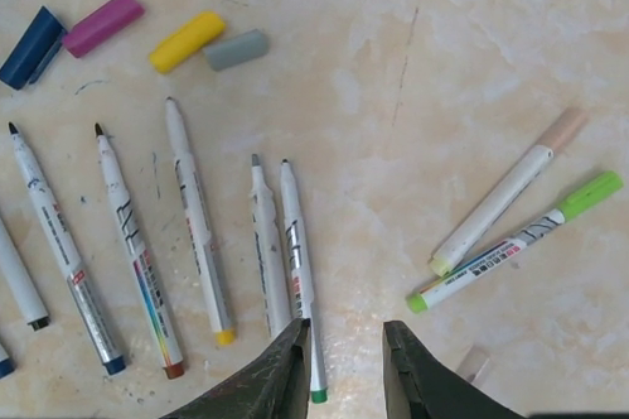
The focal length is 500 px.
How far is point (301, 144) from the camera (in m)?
0.266
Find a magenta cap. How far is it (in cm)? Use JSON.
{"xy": [100, 25], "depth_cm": 24.3}
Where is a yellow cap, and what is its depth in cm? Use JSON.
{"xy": [206, 25], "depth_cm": 24.8}
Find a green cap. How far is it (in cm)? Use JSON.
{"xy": [606, 183], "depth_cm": 27.8}
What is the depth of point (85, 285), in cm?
24.8
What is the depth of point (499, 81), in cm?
27.9
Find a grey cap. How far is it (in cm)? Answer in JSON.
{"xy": [248, 47], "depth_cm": 25.4}
